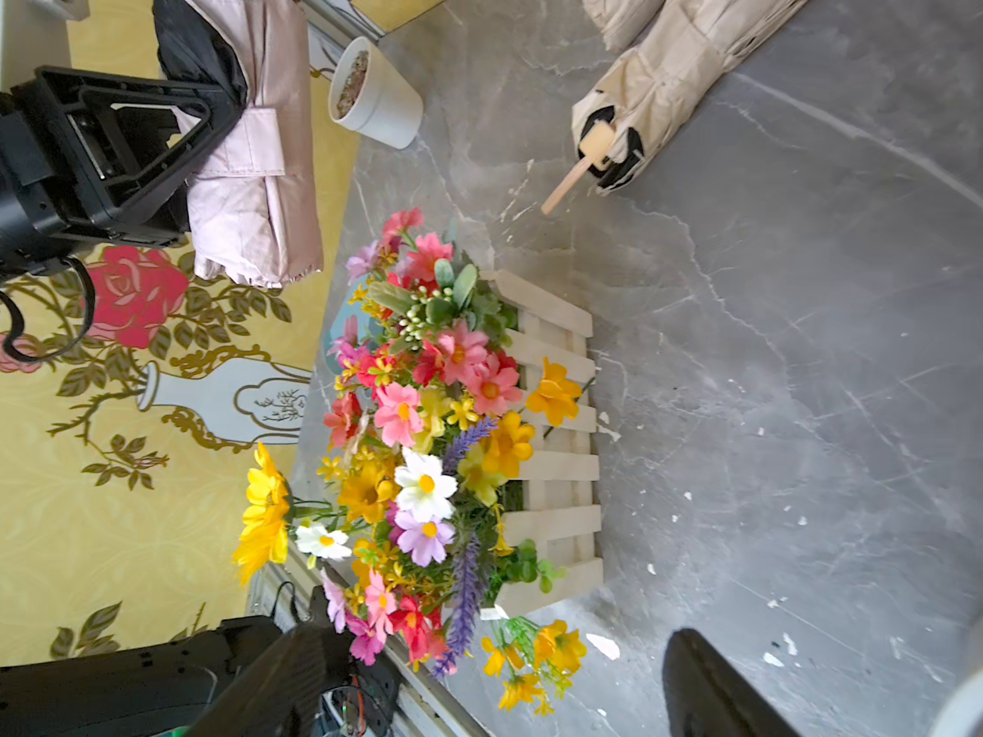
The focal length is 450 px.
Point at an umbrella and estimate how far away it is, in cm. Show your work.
Pixel: (705, 34)
Endpoints: (642, 38), (702, 96)
Size in pixels = sqrt((702 - 642)**2 + (96 - 38)**2) = 83 px
Physical size ~ 5.5 cm
Distance = focal length * physical size / size in pixels = 450 * 5.5 / 83 = 29.8 cm
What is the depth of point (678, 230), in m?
0.327
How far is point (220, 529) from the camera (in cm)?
65.7
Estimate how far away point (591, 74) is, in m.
0.394
